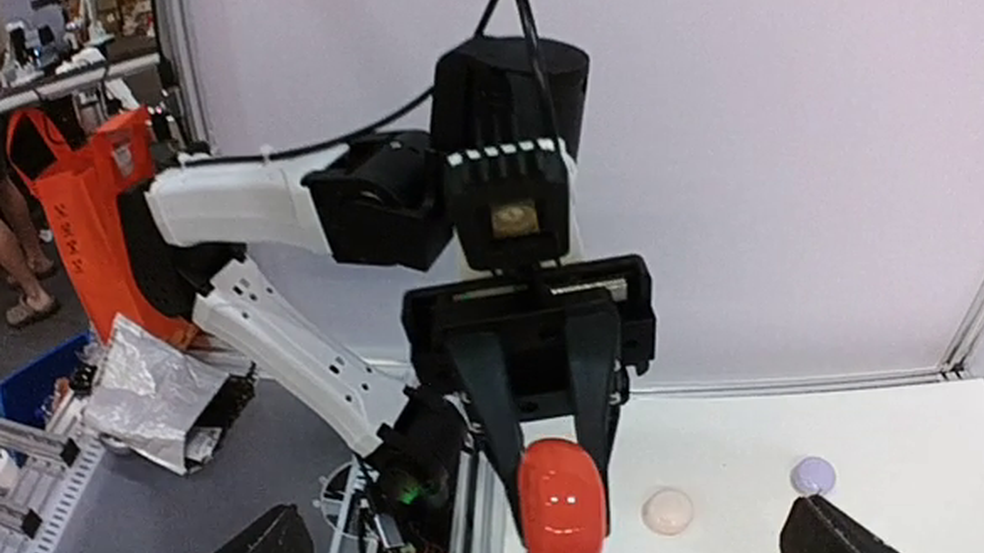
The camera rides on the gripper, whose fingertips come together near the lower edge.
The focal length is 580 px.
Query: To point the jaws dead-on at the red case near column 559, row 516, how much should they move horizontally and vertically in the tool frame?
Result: right: 0.4cm, then down: 3.9cm
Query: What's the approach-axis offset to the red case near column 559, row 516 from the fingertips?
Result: 3.7cm
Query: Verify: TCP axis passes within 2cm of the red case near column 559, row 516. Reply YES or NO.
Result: NO
